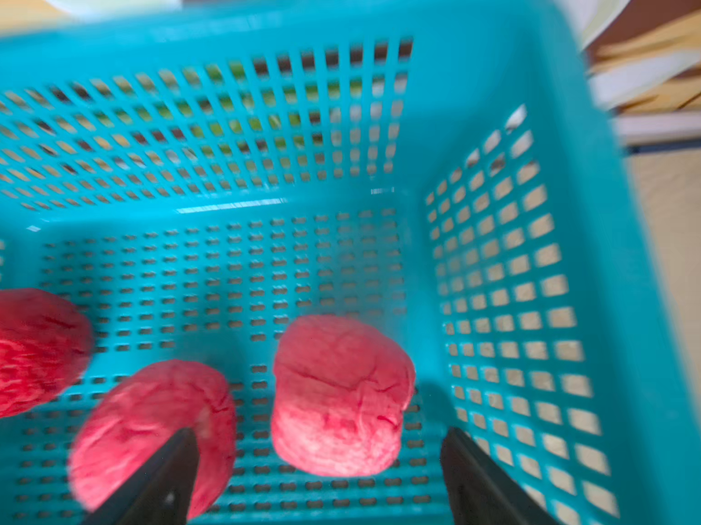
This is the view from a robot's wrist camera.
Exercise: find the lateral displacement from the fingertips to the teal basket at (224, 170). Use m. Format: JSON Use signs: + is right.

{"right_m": -0.060}

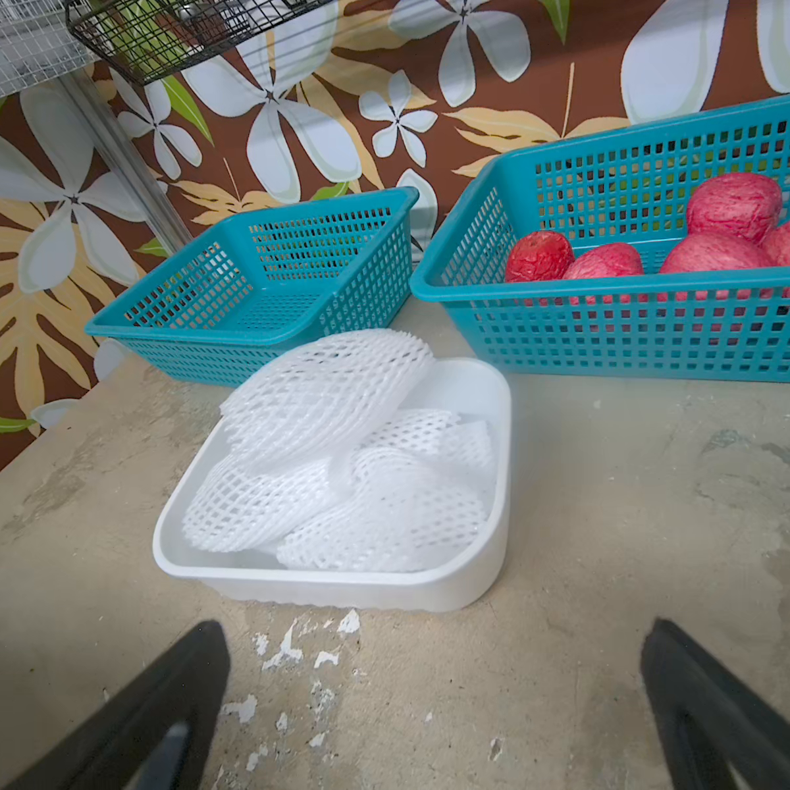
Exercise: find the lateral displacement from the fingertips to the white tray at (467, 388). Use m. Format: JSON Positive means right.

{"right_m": 0.024}

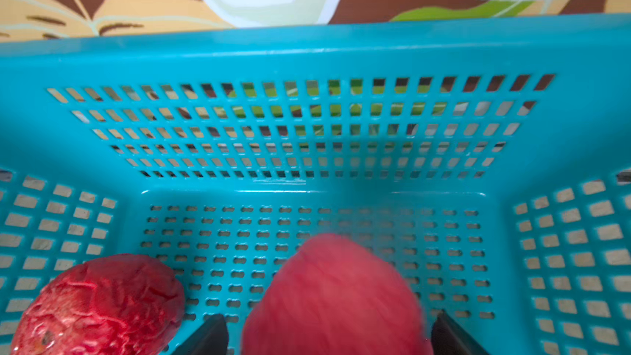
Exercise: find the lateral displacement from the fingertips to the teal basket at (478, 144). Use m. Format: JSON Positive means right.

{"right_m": 0.090}

